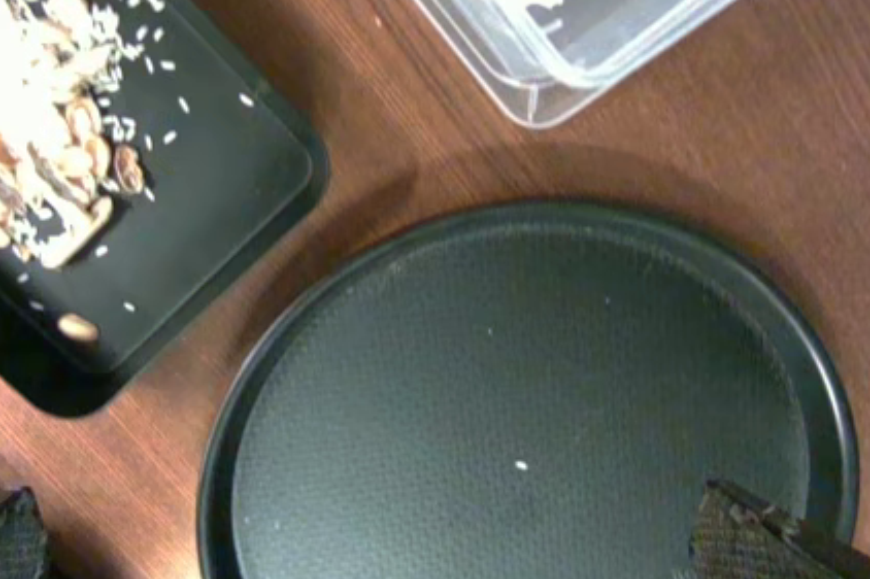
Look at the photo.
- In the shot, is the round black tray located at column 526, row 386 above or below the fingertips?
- Above.
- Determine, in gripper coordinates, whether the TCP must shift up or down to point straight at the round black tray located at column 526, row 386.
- Down.
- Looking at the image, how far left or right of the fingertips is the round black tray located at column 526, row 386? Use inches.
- Right 3.3 in.
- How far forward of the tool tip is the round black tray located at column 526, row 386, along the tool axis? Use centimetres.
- About 23.6 cm.
